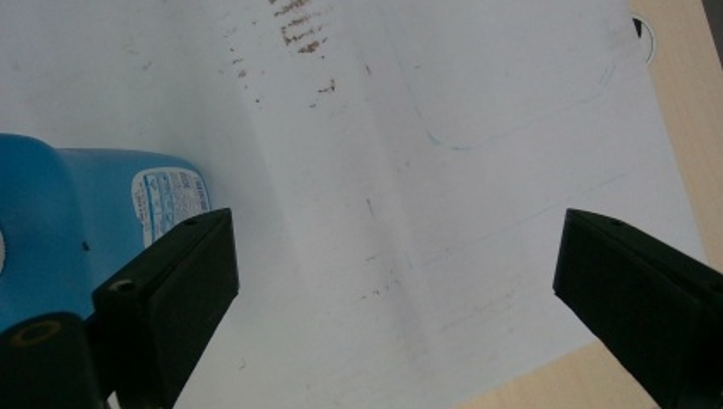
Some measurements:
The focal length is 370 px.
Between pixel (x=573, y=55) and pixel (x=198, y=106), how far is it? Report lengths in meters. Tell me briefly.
approx 0.303 m
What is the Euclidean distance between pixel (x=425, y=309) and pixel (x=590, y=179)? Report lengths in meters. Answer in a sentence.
My estimate is 0.178 m.
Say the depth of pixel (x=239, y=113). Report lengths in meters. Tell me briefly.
Depth: 0.278 m.
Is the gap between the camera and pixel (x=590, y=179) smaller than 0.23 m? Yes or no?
no
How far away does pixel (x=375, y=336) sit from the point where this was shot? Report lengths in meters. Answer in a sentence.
It's 0.297 m away.
